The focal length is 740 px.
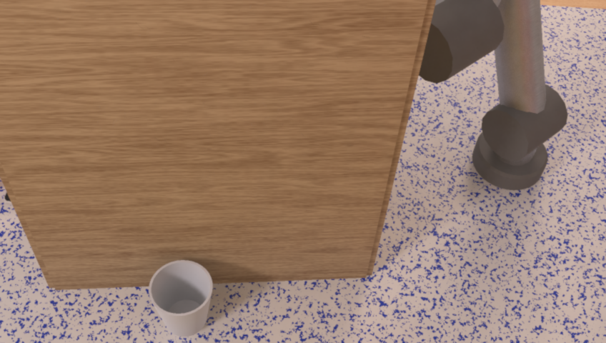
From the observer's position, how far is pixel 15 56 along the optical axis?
2.147ft

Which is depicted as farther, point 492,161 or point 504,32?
point 492,161

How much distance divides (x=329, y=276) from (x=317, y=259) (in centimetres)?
4.9

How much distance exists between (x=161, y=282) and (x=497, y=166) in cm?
51.6

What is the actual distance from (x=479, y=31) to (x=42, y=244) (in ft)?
1.879

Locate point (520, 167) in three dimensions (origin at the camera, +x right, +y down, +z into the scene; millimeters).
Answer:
(322, -6, 1096)

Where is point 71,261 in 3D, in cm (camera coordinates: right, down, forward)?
(-28.8, 11.2, 92.1)

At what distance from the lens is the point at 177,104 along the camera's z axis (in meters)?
0.717

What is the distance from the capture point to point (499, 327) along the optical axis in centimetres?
96.9

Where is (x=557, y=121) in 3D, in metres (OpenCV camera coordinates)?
(0.359, -0.071, 1.046)

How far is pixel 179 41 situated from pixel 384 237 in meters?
0.499

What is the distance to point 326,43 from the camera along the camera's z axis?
67.0 centimetres

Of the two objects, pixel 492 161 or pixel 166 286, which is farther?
pixel 492 161

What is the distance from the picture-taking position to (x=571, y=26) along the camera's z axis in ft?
4.459

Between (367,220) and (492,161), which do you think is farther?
(492,161)

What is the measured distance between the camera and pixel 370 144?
2.579ft

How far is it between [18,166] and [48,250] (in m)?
0.162

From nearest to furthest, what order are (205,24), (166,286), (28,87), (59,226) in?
(205,24)
(28,87)
(59,226)
(166,286)

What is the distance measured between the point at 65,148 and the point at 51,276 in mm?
260

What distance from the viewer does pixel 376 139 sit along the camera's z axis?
30.72 inches

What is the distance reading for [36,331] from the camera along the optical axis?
0.935 metres

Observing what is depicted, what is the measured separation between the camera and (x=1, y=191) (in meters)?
1.067

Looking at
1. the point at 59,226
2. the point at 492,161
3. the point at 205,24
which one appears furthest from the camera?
the point at 492,161
